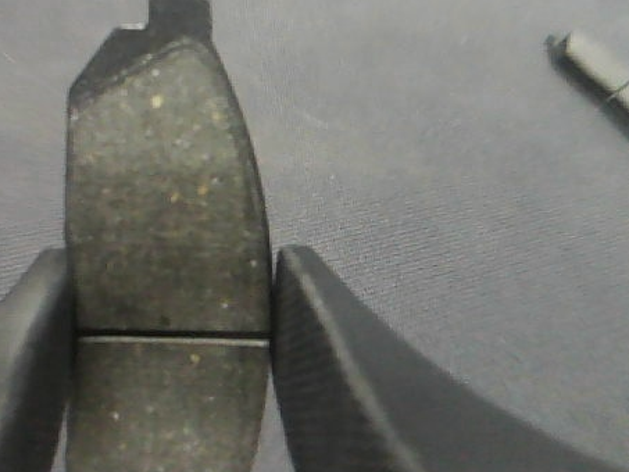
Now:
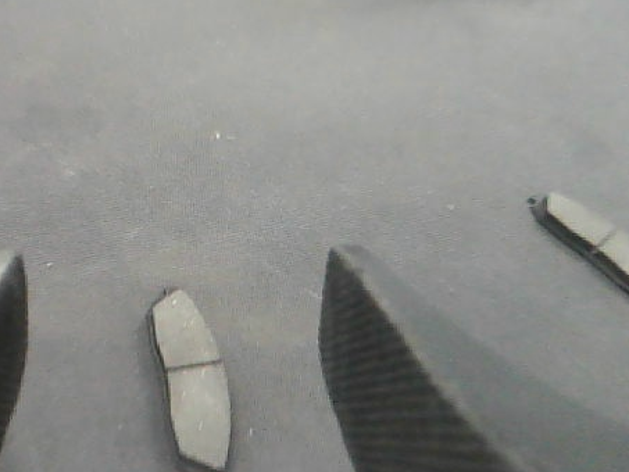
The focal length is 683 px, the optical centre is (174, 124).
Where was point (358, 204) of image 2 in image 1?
[364, 27]
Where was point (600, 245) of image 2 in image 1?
[618, 90]
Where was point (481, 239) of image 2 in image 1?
[492, 74]
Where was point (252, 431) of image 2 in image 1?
hidden
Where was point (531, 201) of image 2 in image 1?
[550, 39]
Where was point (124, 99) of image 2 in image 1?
out of view
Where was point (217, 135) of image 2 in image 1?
out of view
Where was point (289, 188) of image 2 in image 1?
[289, 3]
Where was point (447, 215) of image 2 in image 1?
[459, 47]
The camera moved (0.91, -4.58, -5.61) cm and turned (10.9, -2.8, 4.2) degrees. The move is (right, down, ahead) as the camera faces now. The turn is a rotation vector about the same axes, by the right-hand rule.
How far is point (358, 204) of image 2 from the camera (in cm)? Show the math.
In image 1: (364, 27)
Lens distortion: small
With the camera's turn undone = (364, 27) rotated by (-10.9, 2.8, -4.2) degrees = (395, 142)
Shift in y = 142 - 204 = -62 px
Pixels from centre = 142 - 124 = 18 px
Depth = (focal length * move down - pixels from centre * move ahead) / shift = (683 * (-4.58) - 18 * (-5.61)) / (-62) = (-3128.14 - (-100.98)) / (-62) = -3027.16 / (-62) = 48.8 cm
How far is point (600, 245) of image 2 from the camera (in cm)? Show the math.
In image 1: (618, 90)
Lens distortion: small
With the camera's turn undone = (618, 90) rotated by (-10.9, 2.8, -4.2) degrees = (670, 186)
Shift in x = 670 - 600 = 70 px
Pixels from centre = 670 - 174 = 496 px
Depth = (focal length * move right - pixels from centre * move ahead) / shift = (683 * 0.91 - 496 * (-5.61)) / 70 = (621.53 - (-2782.56)) / 70 = 3404.09 / 70 = 48.6 cm
